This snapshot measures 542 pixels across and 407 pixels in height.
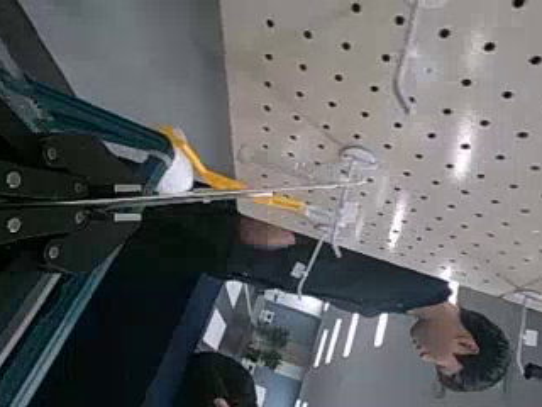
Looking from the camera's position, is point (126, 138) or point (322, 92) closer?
point (126, 138)

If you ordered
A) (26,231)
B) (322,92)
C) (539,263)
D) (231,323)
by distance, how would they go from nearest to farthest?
(26,231) < (322,92) < (539,263) < (231,323)

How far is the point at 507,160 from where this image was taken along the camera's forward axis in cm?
28.9

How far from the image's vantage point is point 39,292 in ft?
1.16

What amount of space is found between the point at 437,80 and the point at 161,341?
1.43 m

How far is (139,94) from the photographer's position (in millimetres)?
465

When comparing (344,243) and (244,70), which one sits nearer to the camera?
(244,70)

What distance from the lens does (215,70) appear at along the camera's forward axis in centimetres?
38.1

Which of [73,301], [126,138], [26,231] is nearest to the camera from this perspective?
[26,231]

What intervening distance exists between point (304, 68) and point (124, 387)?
1.42m

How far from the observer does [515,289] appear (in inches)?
18.44

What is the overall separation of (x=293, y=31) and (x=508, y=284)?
425 millimetres

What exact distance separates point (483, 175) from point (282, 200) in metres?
0.18

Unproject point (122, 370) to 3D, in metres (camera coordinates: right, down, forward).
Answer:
(-0.545, 0.619, 1.374)

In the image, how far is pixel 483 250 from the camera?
0.41 m

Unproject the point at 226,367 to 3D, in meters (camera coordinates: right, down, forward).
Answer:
(-0.222, 0.823, 1.843)

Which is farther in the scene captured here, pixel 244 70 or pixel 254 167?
pixel 254 167

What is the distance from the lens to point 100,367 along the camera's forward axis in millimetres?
1385

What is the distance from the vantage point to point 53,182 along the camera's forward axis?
0.10 m

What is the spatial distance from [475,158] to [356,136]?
0.10m

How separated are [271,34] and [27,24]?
33.3 centimetres

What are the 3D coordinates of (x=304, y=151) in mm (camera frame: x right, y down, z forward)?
(35, -53, 378)

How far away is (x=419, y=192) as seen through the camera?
0.37m
